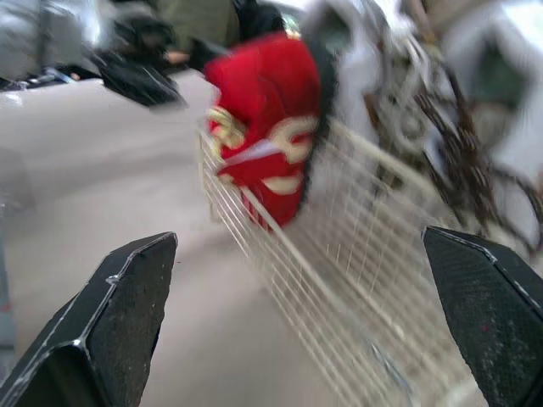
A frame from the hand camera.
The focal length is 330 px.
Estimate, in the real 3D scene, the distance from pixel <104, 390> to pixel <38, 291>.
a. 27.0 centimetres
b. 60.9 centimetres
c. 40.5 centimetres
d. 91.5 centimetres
a. 27.0 centimetres
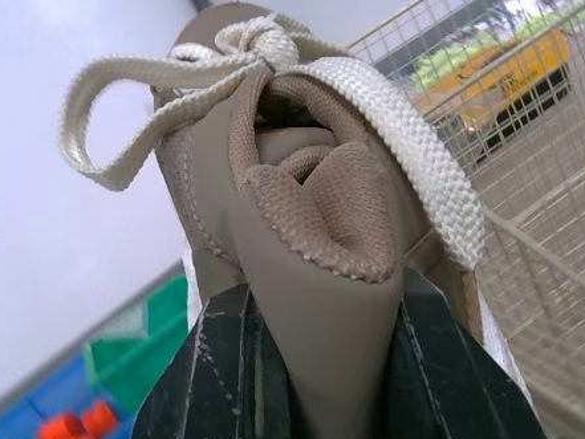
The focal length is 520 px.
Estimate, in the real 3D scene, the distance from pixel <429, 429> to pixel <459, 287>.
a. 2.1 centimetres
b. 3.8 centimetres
b. 3.8 centimetres
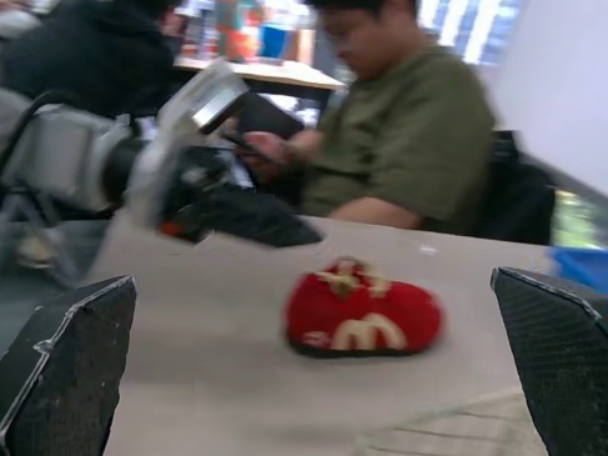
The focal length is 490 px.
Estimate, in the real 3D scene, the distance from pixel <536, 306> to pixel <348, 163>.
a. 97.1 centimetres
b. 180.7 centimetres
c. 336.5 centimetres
a. 97.1 centimetres
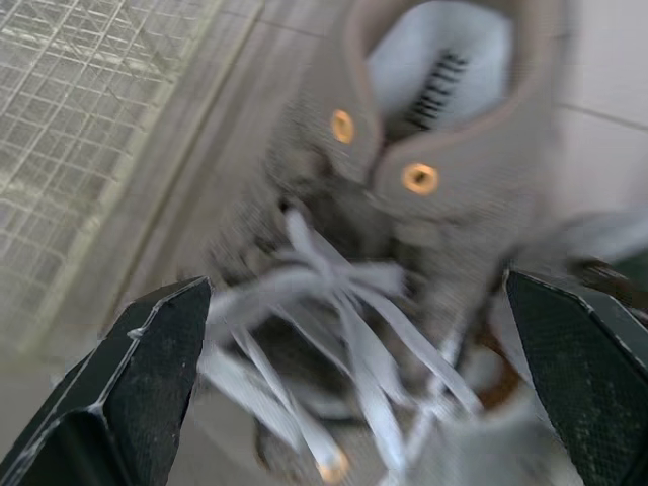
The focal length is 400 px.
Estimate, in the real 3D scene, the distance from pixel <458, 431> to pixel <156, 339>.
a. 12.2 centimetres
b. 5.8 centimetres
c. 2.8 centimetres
a. 12.2 centimetres
